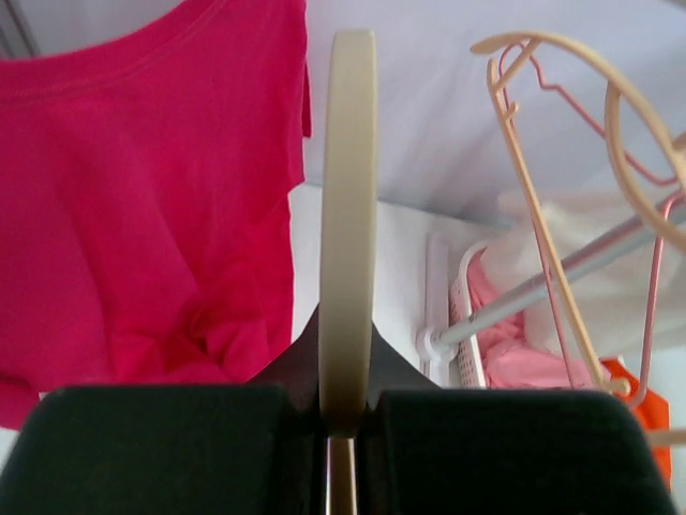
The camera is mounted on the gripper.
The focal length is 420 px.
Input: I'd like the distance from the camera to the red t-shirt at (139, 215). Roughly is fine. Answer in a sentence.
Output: The red t-shirt at (139, 215) sits about 0.35 m away.
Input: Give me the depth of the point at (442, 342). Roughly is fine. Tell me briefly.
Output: 0.59 m.
